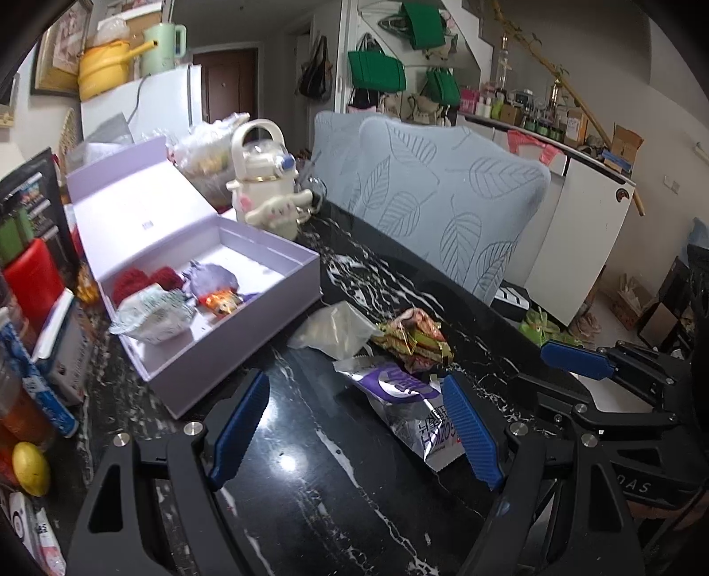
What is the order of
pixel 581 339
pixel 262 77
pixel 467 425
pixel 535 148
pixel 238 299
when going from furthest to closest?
pixel 262 77
pixel 581 339
pixel 535 148
pixel 238 299
pixel 467 425

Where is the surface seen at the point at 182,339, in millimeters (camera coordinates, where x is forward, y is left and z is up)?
(256, 189, -44)

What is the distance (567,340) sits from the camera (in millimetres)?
1209

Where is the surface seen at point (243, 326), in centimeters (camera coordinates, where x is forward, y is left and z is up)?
(23.4, 10.0, -2.5)

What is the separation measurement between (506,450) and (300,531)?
0.533ft

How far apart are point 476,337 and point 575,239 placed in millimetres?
1342

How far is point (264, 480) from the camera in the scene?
0.542 ft

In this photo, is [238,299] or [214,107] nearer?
[238,299]

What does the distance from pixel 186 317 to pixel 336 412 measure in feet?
0.565

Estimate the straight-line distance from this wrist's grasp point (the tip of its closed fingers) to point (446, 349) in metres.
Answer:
0.103

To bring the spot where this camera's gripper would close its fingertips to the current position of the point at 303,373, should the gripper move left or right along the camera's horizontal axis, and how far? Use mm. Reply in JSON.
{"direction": "left", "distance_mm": 47}

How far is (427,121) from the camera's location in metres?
2.031

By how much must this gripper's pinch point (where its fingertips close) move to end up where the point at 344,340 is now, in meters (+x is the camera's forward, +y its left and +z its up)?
(0.089, 0.006, 0.002)

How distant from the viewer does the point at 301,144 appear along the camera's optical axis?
2.478 meters

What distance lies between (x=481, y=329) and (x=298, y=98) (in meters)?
2.970

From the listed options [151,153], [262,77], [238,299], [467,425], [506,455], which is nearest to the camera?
[506,455]

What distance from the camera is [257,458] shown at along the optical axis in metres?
0.179

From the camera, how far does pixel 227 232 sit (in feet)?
1.250

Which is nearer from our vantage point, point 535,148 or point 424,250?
point 424,250

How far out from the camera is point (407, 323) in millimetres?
223

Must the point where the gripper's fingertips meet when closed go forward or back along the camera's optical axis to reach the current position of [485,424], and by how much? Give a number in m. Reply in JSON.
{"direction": "back", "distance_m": 0.056}

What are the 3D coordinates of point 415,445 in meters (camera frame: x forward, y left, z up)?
(0.163, -0.043, -0.100)

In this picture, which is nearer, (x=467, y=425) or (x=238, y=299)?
(x=467, y=425)

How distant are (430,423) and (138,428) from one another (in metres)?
0.256

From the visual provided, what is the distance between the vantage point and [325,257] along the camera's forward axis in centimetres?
39.8

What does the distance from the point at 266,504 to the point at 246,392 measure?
131 mm

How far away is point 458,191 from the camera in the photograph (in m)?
0.465
